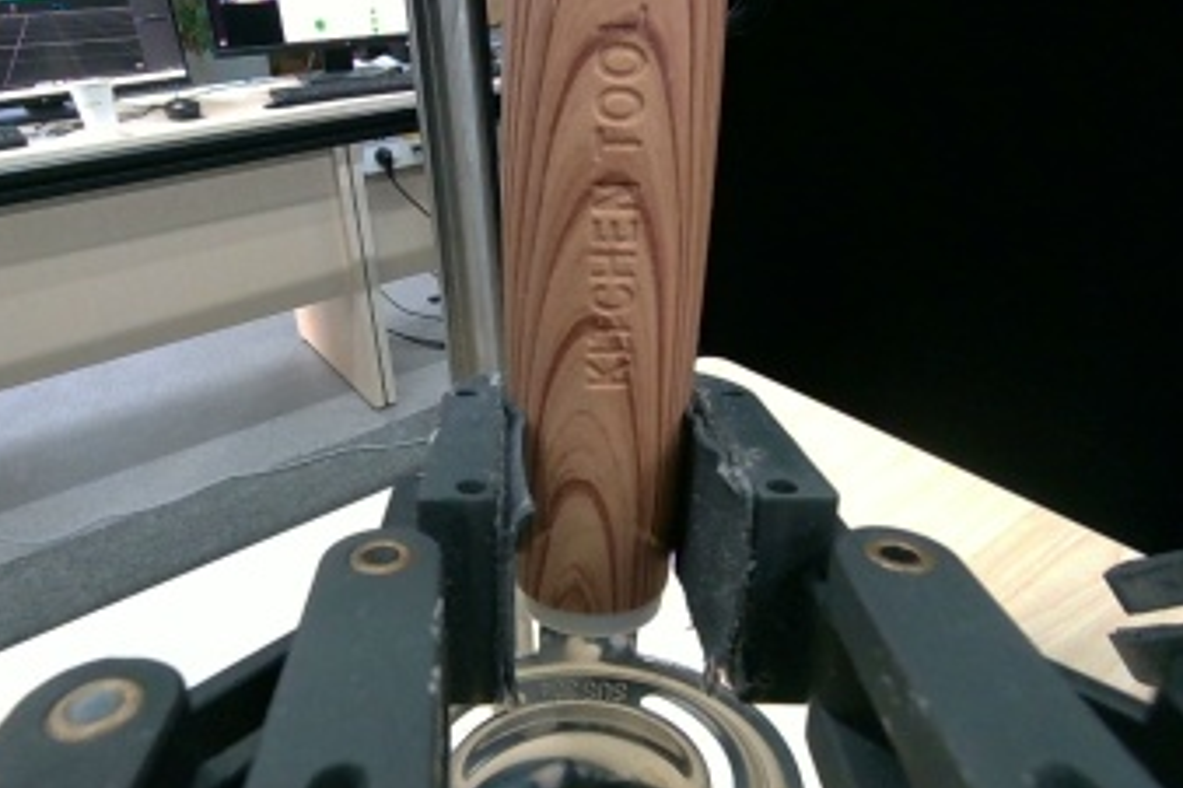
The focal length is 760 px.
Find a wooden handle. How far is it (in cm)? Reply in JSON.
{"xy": [610, 89], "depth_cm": 8.1}
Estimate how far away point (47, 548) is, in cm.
128.0
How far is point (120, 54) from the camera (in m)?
1.299
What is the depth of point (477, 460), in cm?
8.4
